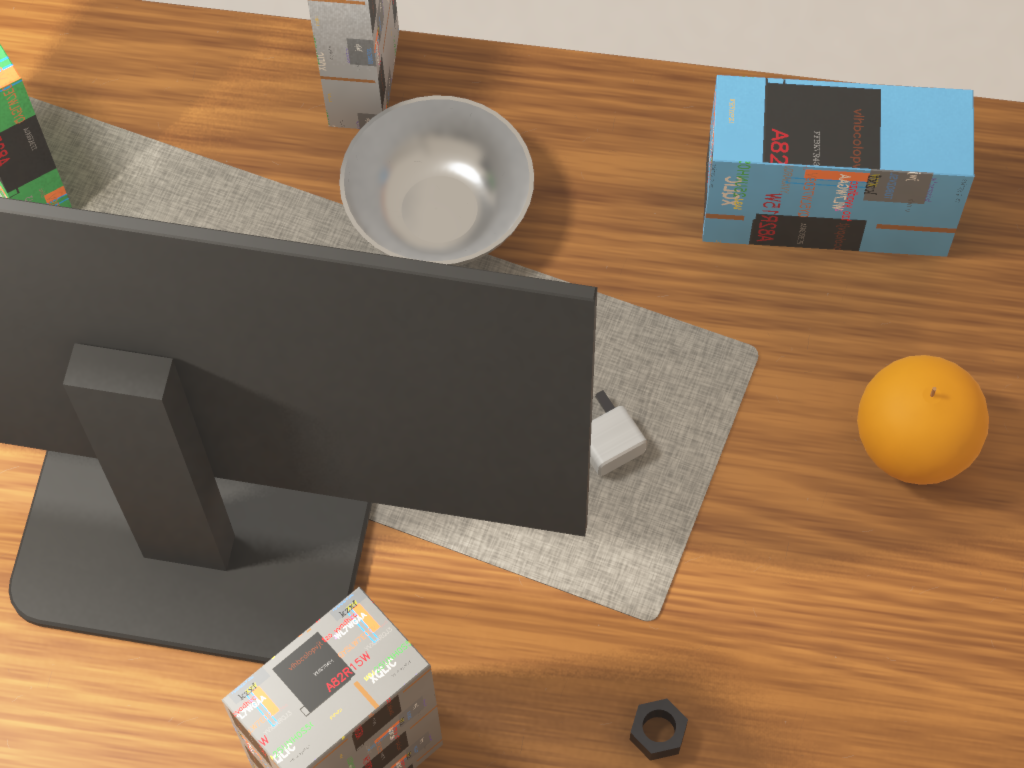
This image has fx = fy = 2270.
Looking at the monitor seen at x=267, y=406 and the charger seen at x=614, y=437, the camera sits closer to the monitor.
By my estimate, the box seen at x=838, y=165 is 1.47 m from the camera.
Measured from the camera, pixel x=110, y=442 sits behind pixel x=474, y=303 by 0.18 m.
Between pixel x=345, y=113 and pixel x=338, y=473, the more distant from the lens is pixel x=345, y=113.
The distance from the camera to the nut seen at x=663, y=712 is 1.42 m.
Relative to the camera, pixel x=833, y=91 sits at a depth of 1.50 m.
